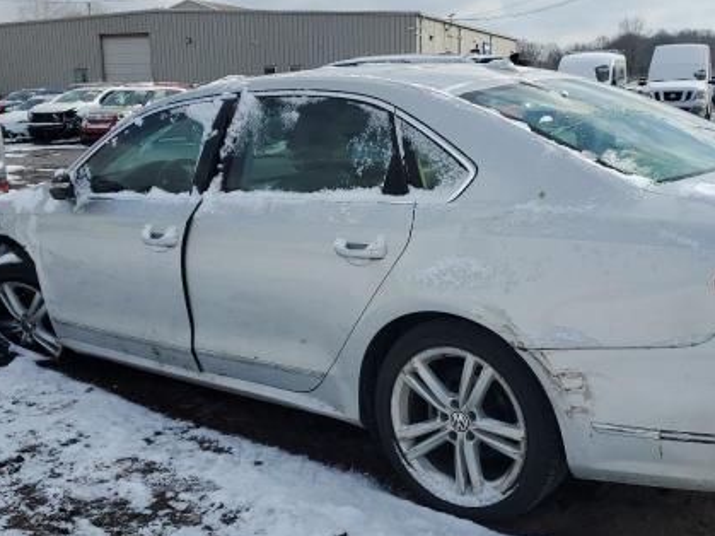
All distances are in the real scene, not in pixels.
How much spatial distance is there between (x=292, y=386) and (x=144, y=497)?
69 centimetres

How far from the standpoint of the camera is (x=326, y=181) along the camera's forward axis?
3153mm

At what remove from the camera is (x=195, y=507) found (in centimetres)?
304

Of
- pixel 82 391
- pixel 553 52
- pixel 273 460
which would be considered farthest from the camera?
pixel 553 52

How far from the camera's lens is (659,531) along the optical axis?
2730mm

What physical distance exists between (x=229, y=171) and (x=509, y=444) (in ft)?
5.43

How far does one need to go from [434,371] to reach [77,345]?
2.24 m

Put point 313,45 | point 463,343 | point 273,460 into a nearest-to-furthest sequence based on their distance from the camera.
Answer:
point 463,343 → point 273,460 → point 313,45

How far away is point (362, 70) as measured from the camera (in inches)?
140

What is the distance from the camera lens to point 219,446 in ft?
11.7

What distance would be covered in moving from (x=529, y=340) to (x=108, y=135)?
8.48ft

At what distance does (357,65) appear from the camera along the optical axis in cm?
386

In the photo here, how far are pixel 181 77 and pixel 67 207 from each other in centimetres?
4201

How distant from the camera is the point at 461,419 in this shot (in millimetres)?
2774

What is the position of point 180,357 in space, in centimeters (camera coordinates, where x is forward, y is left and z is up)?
(371, 79, -40)

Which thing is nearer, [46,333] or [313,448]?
[313,448]

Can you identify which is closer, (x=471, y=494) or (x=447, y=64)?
(x=471, y=494)

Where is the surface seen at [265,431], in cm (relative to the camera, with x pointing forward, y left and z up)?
(371, 42, -74)

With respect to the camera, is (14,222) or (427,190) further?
(14,222)

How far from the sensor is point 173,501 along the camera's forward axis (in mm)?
3097

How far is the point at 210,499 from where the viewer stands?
10.1ft

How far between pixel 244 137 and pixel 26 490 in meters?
1.65

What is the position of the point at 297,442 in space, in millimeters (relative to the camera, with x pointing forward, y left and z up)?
(3578, 260, -768)
